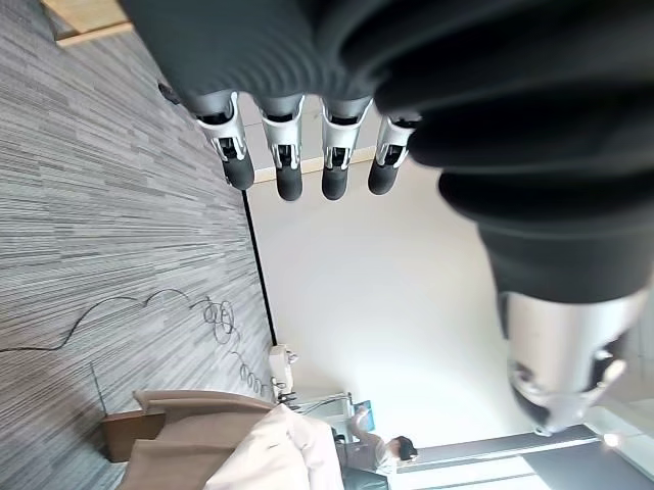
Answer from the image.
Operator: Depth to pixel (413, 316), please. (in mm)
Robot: approximately 2633 mm
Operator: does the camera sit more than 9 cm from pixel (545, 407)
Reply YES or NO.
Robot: YES
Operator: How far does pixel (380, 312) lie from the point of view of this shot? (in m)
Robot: approximately 2.636 m
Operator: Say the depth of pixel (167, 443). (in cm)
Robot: approximately 63.2 cm
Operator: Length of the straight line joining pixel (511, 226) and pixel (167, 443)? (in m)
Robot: approximately 0.758 m
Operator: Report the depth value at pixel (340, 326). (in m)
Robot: approximately 2.656 m
